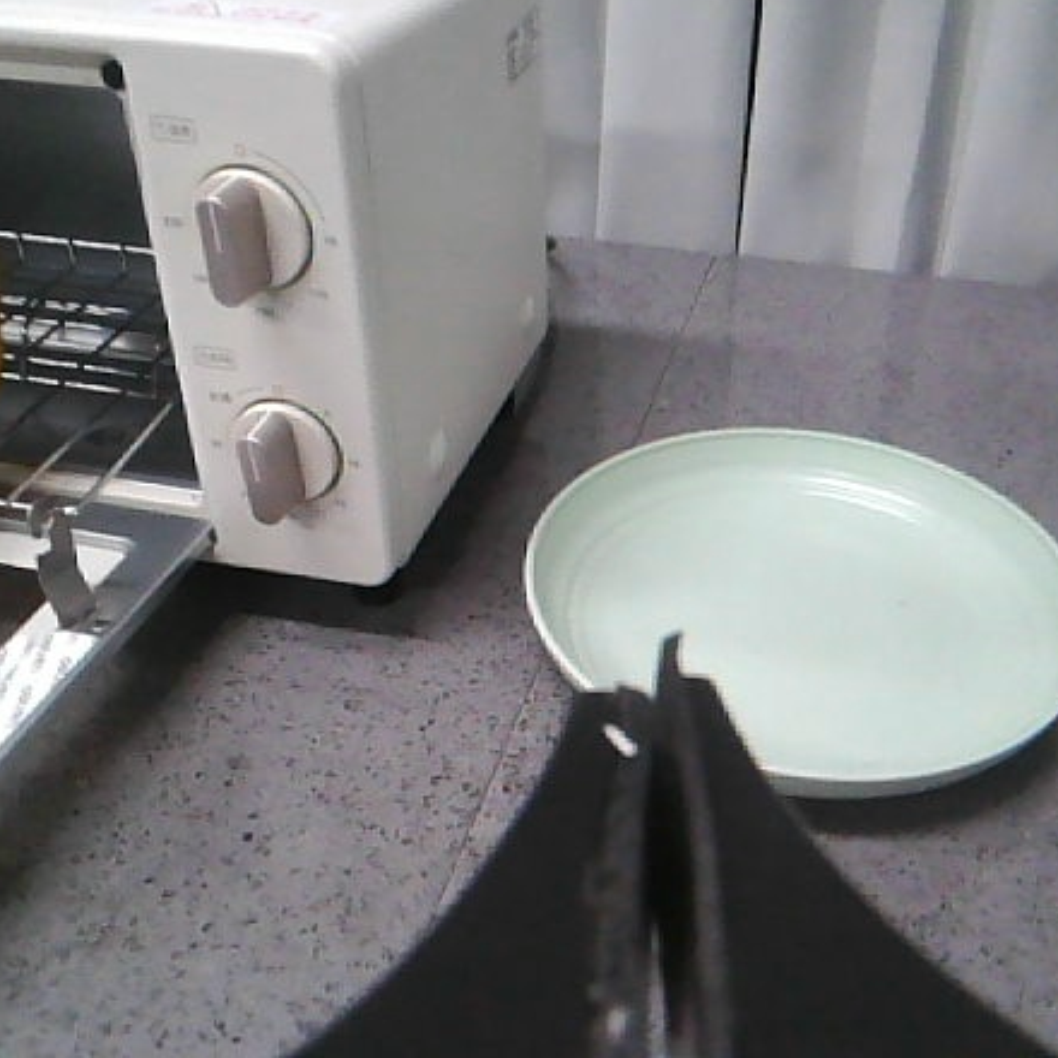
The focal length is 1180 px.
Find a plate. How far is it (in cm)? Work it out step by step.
Pixel: (886, 623)
Opposite edges: (575, 480), (1050, 723)
Size in pixels = sqrt((1050 - 575)^2 + (723 - 480)^2) = 534 px
Actual size ≈ 19.2 cm
Depth = focal length * actual size / size in pixels = 1180 * 19.2 / 534 = 42.4 cm
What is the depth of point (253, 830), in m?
0.35
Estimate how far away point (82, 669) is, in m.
0.35
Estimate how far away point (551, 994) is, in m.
0.07
